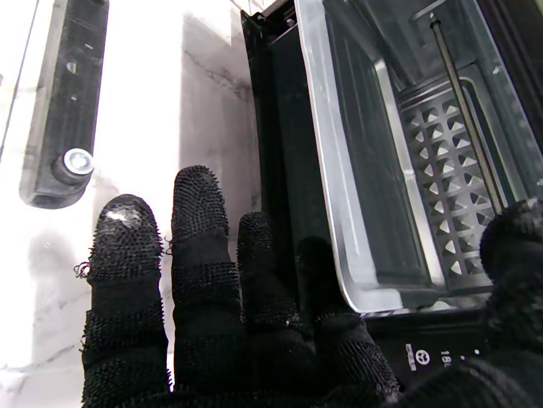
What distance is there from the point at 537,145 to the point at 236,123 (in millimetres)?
200

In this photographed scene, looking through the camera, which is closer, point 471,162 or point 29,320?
point 29,320

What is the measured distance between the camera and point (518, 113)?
0.142m

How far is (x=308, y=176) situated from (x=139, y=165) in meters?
0.111

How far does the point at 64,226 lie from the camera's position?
142 millimetres

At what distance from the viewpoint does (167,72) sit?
21.7 centimetres

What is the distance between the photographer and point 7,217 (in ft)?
0.417

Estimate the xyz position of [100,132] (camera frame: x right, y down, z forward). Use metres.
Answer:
(-0.090, -0.037, 0.167)

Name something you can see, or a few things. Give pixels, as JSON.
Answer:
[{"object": "tray", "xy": [373, 170]}]

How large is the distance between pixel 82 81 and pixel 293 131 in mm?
141

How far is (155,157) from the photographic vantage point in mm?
190

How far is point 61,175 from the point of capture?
12.1 centimetres

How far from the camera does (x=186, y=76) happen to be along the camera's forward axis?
230 mm

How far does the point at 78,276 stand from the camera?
14.0 centimetres

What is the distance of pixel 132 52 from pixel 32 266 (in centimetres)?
14.0

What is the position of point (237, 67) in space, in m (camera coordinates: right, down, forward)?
(-0.030, -0.124, 0.285)

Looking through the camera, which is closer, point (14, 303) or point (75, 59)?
point (14, 303)

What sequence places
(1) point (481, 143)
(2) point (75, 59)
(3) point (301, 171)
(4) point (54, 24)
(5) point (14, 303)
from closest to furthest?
(5) point (14, 303)
(2) point (75, 59)
(4) point (54, 24)
(3) point (301, 171)
(1) point (481, 143)
